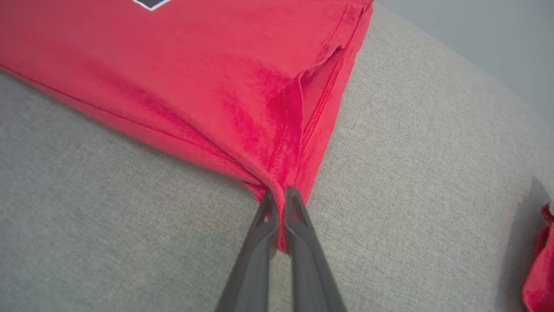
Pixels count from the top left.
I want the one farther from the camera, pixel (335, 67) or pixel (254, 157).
pixel (335, 67)
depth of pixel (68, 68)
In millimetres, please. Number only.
133
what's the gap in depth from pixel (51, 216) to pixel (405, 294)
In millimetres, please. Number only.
21
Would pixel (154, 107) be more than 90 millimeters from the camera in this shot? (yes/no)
yes
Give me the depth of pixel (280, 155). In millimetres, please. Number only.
143
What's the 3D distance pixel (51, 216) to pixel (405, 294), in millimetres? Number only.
221
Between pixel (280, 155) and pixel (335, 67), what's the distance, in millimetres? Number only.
94
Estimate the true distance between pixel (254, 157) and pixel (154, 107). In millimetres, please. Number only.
71
